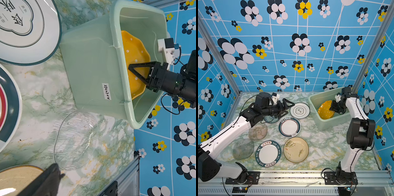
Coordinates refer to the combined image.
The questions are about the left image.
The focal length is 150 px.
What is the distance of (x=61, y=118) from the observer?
0.403 metres

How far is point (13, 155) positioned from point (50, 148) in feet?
0.242

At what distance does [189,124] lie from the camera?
0.595 m

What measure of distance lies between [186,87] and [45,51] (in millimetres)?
349

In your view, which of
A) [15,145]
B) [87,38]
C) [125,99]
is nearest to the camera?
[125,99]

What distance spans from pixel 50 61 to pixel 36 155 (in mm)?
201

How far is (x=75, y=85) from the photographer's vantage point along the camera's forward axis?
0.393 meters

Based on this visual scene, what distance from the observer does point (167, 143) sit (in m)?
0.665

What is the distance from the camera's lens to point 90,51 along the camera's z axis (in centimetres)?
31.1

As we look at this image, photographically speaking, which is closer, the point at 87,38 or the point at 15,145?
the point at 87,38

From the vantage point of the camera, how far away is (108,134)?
1.832 feet

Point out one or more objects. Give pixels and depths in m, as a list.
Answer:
- pale green plastic bin [91,68]: 0.324 m
- clover emblem [1,12]: 0.297 m

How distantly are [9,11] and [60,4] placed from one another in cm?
12.4

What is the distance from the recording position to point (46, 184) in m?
0.092

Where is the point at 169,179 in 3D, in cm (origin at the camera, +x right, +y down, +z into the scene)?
(34.7, 36.9, 66.9)

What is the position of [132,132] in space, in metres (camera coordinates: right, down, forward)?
(0.176, 0.158, 0.711)

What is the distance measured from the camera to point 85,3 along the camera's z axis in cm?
44.3

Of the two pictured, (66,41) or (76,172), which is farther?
(76,172)
